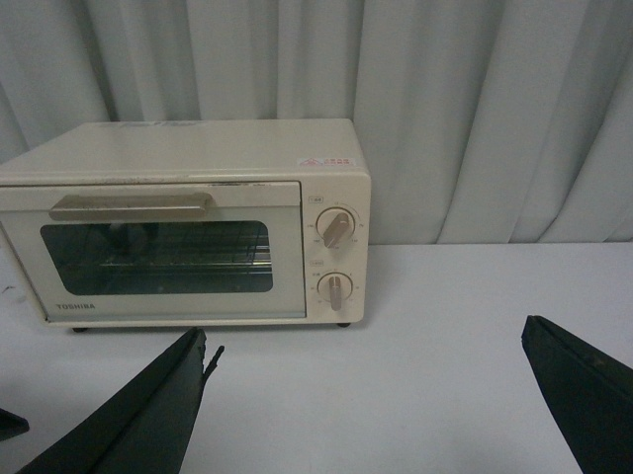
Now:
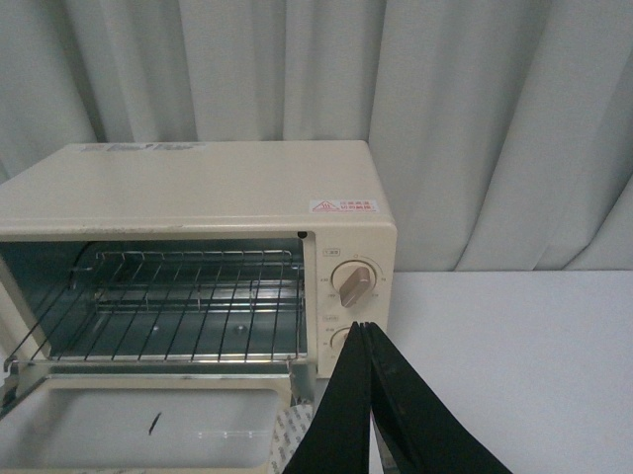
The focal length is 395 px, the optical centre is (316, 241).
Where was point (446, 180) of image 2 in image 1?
[424, 156]
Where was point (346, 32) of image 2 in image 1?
[331, 21]
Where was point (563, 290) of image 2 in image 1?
[534, 259]
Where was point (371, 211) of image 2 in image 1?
[349, 165]
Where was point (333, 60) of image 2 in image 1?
[320, 47]
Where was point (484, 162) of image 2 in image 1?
[457, 139]
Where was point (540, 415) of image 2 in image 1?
[505, 355]
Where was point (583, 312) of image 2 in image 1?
[551, 276]
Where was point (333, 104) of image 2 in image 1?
[321, 86]
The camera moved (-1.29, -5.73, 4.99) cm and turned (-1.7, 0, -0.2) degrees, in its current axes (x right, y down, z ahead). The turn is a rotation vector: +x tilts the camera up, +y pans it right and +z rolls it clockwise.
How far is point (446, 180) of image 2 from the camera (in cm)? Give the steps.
In image 1: (424, 156)
Lens distortion: small
Without the rotation = (424, 156) rotated by (1.7, 0, 0.2) degrees = (425, 144)
Shift in y = 144 - 180 = -36 px
Pixels from centre = 144 - 241 = -97 px
Depth = (focal length × move down - pixels from centre × move ahead) / shift = (395 × (-5.73) - (-97) × 4.99) / (-36) = (-2263.35 - (-484.03)) / (-36) = -1779.32 / (-36) = 49.4 cm
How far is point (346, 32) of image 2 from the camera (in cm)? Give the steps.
In image 1: (331, 21)
Lens distortion: small
Without the rotation = (331, 21) rotated by (1.7, 0, 0.2) degrees = (332, 5)
Shift in y = 5 - 32 = -27 px
Pixels from centre = 5 - 241 = -236 px
Depth = (focal length × move down - pixels from centre × move ahead) / shift = (395 × (-5.73) - (-236) × 4.99) / (-27) = (-2263.35 - (-1177.64)) / (-27) = -1085.71 / (-27) = 40.2 cm
